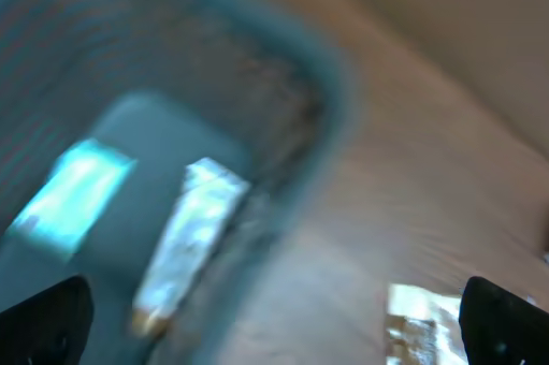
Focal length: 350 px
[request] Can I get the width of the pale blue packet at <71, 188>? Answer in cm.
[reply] 8 cm.
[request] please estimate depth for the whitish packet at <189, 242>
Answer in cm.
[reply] 45 cm.
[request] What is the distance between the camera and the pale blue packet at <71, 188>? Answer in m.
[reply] 0.45 m.
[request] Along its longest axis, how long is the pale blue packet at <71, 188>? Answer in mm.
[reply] 153 mm.
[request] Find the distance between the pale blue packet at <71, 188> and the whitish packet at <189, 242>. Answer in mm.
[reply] 167 mm.
